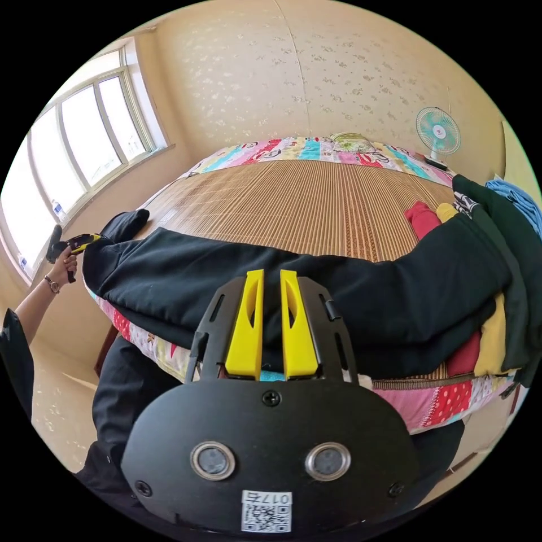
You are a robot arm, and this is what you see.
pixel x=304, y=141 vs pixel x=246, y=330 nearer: Pixel x=246, y=330.
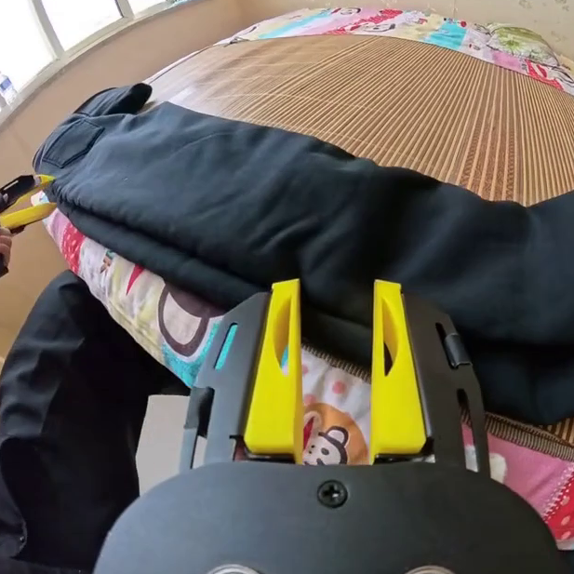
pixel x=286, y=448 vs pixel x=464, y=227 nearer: Pixel x=286, y=448.
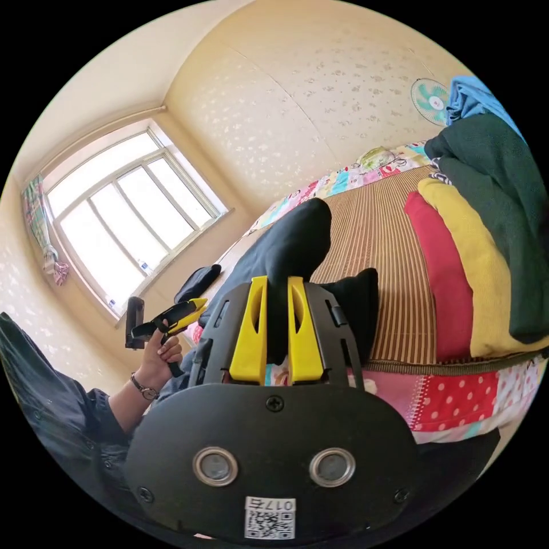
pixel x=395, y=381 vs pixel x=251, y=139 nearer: Pixel x=395, y=381.
